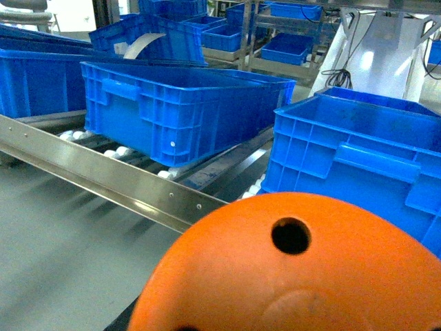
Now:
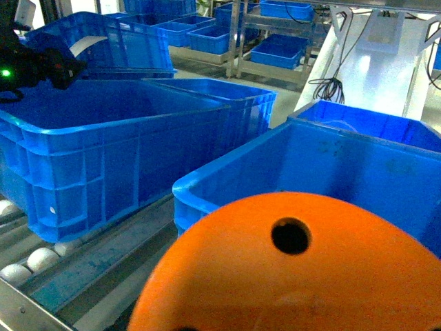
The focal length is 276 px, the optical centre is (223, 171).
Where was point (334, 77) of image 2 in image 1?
[344, 68]
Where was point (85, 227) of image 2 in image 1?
[187, 159]
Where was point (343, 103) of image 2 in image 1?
[352, 89]
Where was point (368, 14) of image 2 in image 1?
[373, 14]
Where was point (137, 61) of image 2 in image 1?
[179, 54]
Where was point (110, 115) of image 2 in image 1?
hidden
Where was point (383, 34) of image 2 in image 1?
[386, 31]
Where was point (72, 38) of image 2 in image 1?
[132, 35]
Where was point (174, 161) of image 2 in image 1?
[235, 123]
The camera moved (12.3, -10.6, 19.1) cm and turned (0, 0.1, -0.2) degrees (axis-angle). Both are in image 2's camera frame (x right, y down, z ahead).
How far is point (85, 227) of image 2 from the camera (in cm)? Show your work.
In image 1: (187, 159)
Lens distortion: small
With the camera's turn undone = (187, 159) rotated by (0, -0.1, 0.2) degrees = (187, 159)
Shift in x = 187 - 85 = 102 px
Pixels from centre = 187 - 223 = -36 px
Depth = (focal length * move right - pixels from centre * move ahead) / shift = (276 * 12.3 - (-36) * 19.1) / 102 = (3394.8 - (-687.6)) / 102 = 4082.4 / 102 = 40.0 cm
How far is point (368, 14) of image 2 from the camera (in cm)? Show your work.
In image 1: (373, 14)
Lens distortion: small
With the camera's turn undone = (373, 14) rotated by (0, -0.1, 0.2) degrees = (373, 15)
Shift in x = 373 - 368 = 5 px, too small to triangulate
Estimated depth: about 105.5 cm
